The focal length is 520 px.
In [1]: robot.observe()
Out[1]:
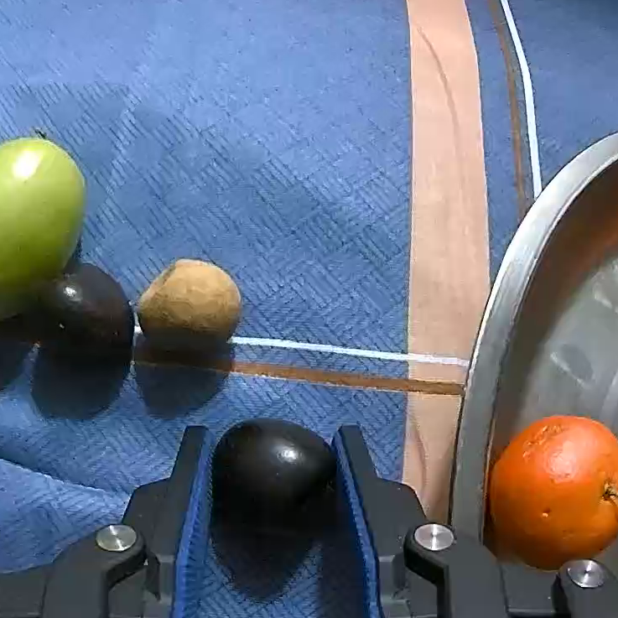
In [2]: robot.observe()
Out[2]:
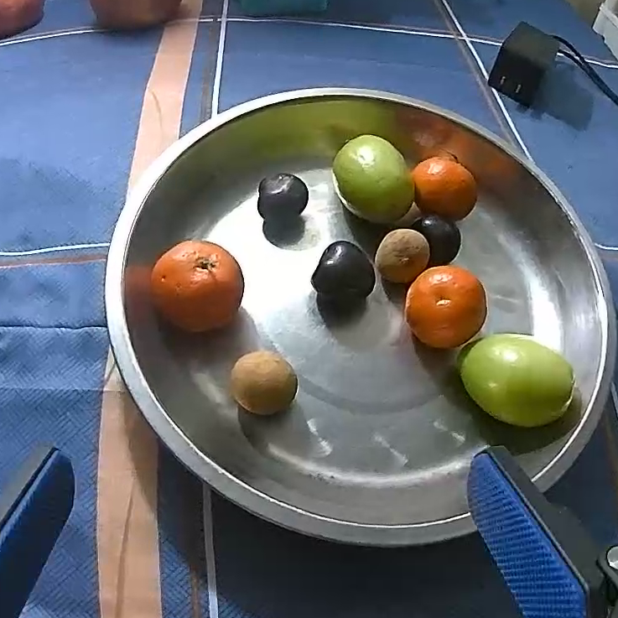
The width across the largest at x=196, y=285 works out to 4.0 centimetres.
